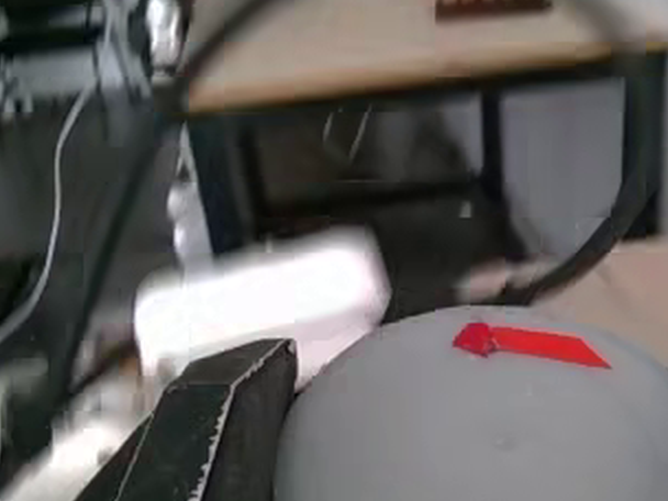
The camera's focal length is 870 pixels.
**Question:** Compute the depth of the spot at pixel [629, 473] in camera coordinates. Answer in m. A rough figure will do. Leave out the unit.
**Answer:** 0.08

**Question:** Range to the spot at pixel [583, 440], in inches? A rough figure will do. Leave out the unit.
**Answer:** 3

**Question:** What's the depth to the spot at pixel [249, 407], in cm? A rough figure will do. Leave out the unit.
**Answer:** 8

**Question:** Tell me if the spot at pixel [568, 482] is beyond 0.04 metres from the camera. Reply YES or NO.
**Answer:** YES

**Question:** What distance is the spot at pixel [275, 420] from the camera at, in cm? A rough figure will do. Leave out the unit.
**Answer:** 9

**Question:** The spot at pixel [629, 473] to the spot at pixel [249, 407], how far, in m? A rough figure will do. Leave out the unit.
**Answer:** 0.04

